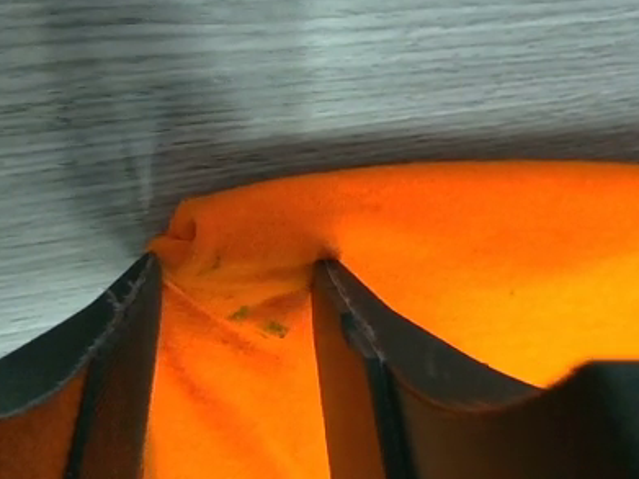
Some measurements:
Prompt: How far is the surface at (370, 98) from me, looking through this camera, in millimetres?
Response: 145

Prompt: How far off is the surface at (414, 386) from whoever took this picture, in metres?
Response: 0.075

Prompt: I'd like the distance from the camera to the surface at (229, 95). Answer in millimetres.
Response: 131

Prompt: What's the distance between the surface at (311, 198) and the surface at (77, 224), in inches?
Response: 2.0

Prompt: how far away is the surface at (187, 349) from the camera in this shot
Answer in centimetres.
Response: 15.3

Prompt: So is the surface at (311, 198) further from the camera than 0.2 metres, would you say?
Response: No

